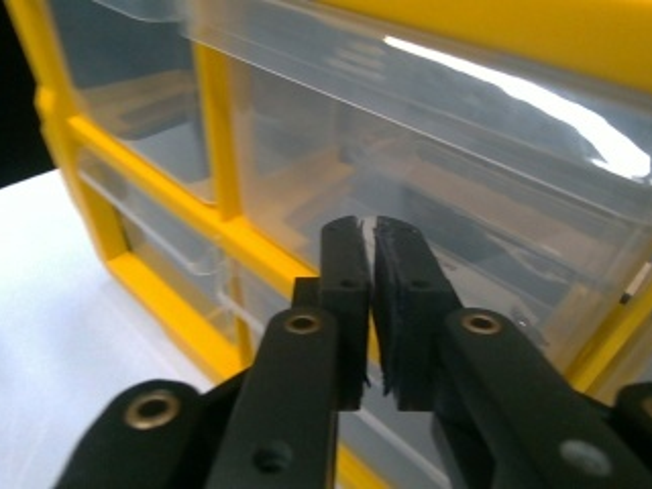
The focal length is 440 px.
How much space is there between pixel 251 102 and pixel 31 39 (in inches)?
5.43

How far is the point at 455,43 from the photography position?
7.6 cm

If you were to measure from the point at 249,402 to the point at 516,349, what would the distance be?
0.127 ft

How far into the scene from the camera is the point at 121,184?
0.684 ft

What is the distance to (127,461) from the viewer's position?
0.160ft

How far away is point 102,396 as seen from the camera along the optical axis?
0.789 ft

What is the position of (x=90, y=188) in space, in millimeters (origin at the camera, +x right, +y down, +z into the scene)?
(-132, -32, 250)

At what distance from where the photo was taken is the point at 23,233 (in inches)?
13.08

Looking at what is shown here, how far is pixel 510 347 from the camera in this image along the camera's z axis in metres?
0.065

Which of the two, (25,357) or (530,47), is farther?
(25,357)

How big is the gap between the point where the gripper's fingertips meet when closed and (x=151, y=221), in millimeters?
121

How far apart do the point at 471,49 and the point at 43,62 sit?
210 mm

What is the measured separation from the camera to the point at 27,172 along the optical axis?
0.490m

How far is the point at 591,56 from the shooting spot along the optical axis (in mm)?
62

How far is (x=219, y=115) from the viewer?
0.461ft

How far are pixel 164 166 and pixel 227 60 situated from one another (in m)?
0.066

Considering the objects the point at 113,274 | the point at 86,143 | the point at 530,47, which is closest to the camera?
the point at 530,47

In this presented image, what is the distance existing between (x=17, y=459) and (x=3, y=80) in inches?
16.15

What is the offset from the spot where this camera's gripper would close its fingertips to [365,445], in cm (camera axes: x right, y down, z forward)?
(0.6, 7.5, 6.7)

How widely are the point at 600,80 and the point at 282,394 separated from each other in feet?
0.206

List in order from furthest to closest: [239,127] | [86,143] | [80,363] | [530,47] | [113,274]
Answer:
1. [113,274]
2. [80,363]
3. [86,143]
4. [239,127]
5. [530,47]

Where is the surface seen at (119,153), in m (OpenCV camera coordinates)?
(-0.092, -0.040, 0.198)

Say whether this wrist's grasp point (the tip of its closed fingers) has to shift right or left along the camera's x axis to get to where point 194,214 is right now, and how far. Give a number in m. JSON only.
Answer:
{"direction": "left", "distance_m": 0.060}

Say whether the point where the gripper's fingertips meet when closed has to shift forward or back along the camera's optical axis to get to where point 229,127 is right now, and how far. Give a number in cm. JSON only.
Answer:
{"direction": "forward", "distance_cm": 3.2}

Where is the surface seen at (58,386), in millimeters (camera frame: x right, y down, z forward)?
(-147, 78, 243)

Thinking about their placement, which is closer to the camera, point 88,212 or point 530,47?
point 530,47

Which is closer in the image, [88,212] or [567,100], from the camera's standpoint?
[567,100]
